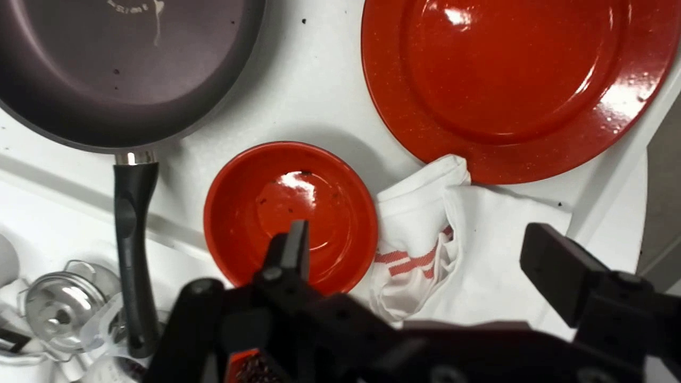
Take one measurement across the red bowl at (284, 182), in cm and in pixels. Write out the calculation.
True size ≈ 16.3 cm
Edges: (204, 208), (377, 224)
Size in the image = √((377 - 204)² + (224 - 208)²) = 174 px
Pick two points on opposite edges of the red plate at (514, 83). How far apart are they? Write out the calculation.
True size ≈ 24.0 cm
Edges: (370, 91), (656, 91)
Size in the image = 656 - 370 = 286 px
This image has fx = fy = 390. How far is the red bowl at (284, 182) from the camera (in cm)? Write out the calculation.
Depth = focal length · true size / size in the image = 390 · 16.3 / 174 = 36.5 cm
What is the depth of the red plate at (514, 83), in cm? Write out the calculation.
Depth = focal length · true size / size in the image = 390 · 24.0 / 286 = 32.7 cm
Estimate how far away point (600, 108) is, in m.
0.34
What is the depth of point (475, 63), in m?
0.36
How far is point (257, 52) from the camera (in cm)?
38.0
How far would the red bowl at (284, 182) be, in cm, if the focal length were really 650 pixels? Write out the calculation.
Depth = focal length · true size / size in the image = 650 · 16.3 / 174 = 60.9 cm
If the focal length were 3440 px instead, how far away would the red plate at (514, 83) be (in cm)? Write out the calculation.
Depth = focal length · true size / size in the image = 3440 · 24.0 / 286 = 288.7 cm
